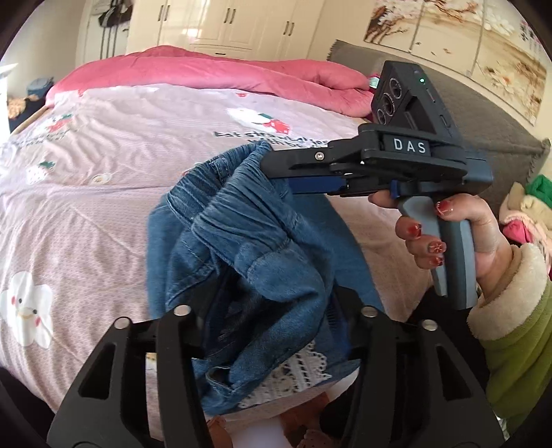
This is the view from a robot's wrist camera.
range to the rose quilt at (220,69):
59.2 centimeters
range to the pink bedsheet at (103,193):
19.6 centimeters
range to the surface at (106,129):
29.6 centimeters
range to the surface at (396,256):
24.5 centimeters
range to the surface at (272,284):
10.1 centimeters
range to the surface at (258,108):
52.7 centimeters
